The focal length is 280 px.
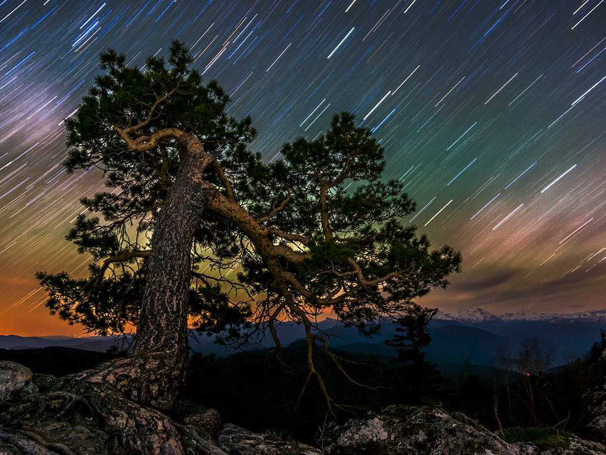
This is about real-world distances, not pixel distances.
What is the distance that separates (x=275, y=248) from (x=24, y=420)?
4.59 m

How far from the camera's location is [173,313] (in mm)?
4769

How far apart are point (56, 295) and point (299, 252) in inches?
238

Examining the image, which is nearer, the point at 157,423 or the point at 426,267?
the point at 157,423

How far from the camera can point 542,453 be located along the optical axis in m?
3.51

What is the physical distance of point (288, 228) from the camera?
8.50m

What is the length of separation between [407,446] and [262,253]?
4319 mm

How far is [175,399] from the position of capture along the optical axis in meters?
4.02

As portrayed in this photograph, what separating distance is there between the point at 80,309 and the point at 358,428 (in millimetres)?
7137

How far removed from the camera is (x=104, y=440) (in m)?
2.59

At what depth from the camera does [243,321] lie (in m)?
8.11

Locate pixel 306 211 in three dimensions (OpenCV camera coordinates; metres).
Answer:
(0.11, -0.45, 7.96)

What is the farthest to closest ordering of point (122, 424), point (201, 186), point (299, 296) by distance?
point (299, 296) > point (201, 186) > point (122, 424)

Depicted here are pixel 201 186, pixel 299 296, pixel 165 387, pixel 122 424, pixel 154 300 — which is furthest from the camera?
pixel 299 296

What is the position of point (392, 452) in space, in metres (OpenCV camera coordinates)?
(1.25, 3.14, 3.85)

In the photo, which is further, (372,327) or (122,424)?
(372,327)

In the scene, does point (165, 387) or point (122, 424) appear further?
point (165, 387)

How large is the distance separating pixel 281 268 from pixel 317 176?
309 centimetres

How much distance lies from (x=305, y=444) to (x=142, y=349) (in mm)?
2949

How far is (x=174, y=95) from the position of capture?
301 inches

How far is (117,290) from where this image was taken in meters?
7.41

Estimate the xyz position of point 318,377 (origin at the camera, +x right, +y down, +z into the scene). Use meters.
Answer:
(0.34, 3.27, 6.04)

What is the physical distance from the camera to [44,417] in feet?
8.93
